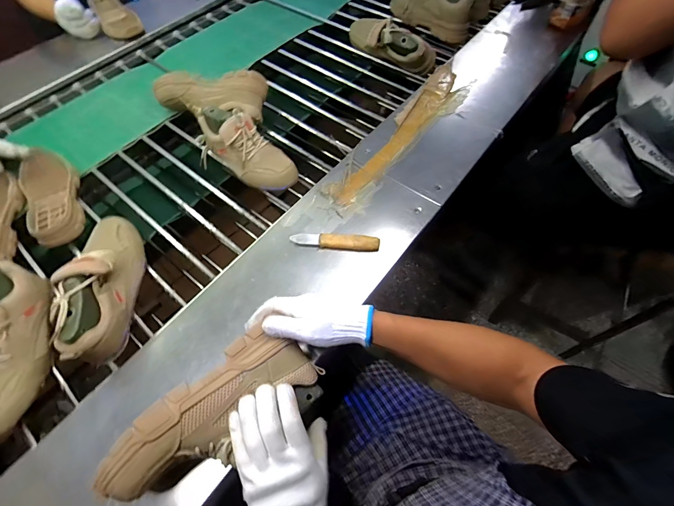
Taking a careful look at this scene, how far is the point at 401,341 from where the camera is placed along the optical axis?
1.542ft

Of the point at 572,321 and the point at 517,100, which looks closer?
the point at 517,100

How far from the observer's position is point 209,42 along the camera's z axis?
106.2 centimetres

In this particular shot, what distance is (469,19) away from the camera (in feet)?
3.22

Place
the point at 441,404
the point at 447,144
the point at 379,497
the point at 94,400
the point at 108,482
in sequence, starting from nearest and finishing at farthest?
1. the point at 108,482
2. the point at 379,497
3. the point at 94,400
4. the point at 441,404
5. the point at 447,144

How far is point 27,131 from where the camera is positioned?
0.85 m

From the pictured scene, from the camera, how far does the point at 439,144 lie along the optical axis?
0.74 m

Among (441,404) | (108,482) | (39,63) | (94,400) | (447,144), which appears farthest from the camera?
(39,63)

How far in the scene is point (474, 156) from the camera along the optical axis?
715mm

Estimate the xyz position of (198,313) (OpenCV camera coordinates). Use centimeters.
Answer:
(-23.2, 10.0, 57.5)

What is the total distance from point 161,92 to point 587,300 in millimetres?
1481

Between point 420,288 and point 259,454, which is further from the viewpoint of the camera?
point 420,288

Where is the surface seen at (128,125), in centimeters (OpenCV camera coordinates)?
(-52.0, -32.1, 84.1)

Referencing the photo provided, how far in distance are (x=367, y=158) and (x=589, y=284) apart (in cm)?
92.6

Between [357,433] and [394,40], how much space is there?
0.91 meters

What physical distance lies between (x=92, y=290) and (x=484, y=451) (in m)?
0.66

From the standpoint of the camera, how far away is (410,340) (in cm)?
46.5

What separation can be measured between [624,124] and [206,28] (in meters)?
1.18

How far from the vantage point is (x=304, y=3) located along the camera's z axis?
1.17 metres

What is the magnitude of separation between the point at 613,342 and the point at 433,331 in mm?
1088

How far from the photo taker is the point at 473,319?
1.36 m

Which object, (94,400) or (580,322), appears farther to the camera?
(580,322)

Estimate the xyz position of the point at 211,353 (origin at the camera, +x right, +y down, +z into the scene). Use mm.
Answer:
(-195, 155, 537)
